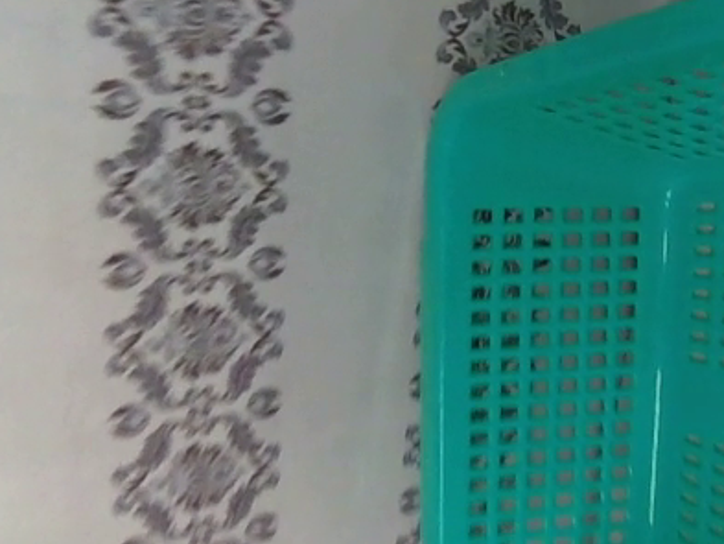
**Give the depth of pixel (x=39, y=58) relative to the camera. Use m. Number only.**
0.236

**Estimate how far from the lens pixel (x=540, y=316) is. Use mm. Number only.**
320

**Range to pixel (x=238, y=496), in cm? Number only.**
30.2

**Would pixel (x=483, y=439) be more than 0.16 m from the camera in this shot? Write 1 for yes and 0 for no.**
1

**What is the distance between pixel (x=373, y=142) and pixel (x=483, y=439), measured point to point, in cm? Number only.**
13.5

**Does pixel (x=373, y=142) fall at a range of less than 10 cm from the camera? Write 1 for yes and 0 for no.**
0

